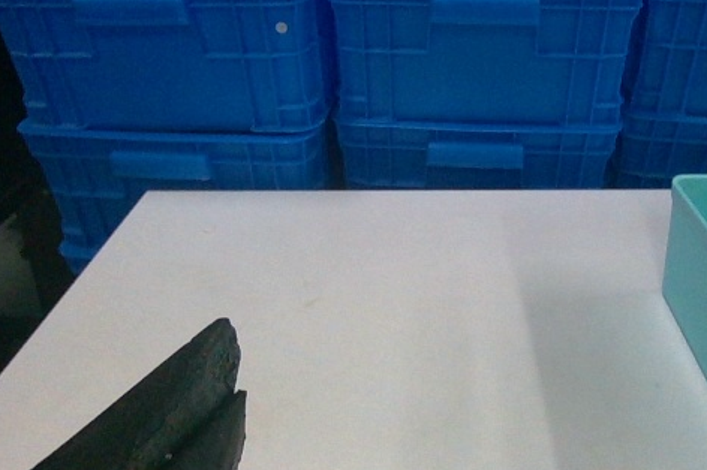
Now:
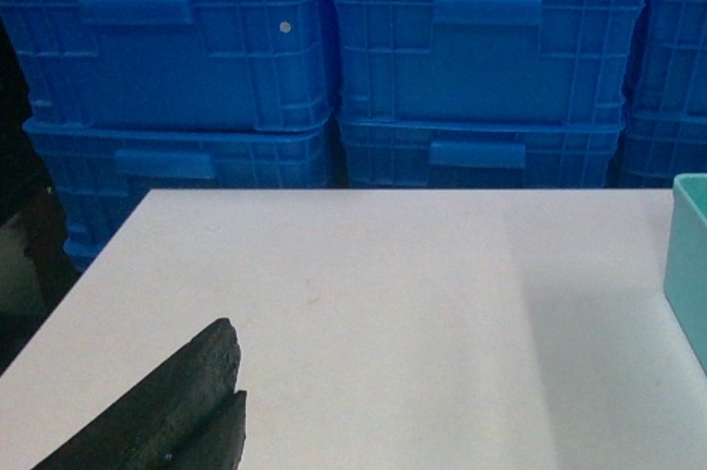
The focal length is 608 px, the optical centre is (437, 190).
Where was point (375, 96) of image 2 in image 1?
[372, 97]
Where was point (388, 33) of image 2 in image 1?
[385, 34]
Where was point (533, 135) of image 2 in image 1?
[531, 135]
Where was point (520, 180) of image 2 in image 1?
[518, 181]
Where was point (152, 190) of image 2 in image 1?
[148, 192]
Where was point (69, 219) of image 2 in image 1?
[65, 221]
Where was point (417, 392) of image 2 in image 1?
[414, 395]
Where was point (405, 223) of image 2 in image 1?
[402, 225]
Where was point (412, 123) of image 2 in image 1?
[409, 124]
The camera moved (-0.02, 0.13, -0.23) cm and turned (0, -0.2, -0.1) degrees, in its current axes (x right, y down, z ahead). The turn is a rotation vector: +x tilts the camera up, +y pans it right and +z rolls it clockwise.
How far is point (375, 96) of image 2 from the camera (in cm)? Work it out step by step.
Same point in image 1: (372, 97)
Lens distortion: small
Corrected for the turn = (372, 97) rotated by (0, 0.2, 0.1) degrees = (374, 97)
Shift in x = 374 − 375 = -1 px, too small to triangulate
Depth by eye ≈ 64.3 cm
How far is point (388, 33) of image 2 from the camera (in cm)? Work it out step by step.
Same point in image 1: (385, 34)
Lens distortion: small
Corrected for the turn = (385, 34) rotated by (0, 0.2, 0.1) degrees = (387, 34)
Shift in x = 387 − 388 = -1 px, too small to triangulate
Depth by eye ≈ 60.5 cm
